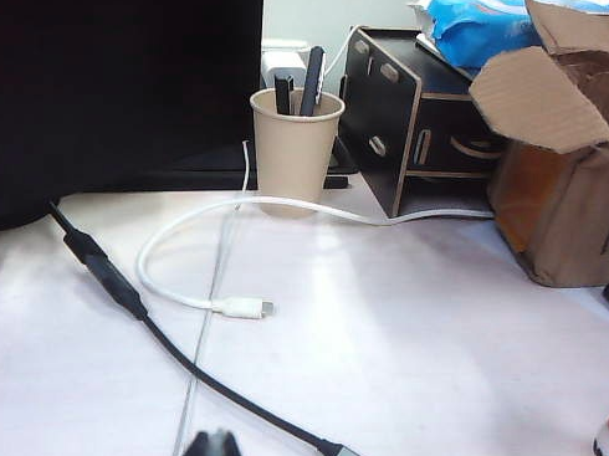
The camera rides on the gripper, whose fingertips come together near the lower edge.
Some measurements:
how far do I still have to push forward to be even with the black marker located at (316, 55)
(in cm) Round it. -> 41 cm
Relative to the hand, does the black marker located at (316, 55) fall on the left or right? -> right
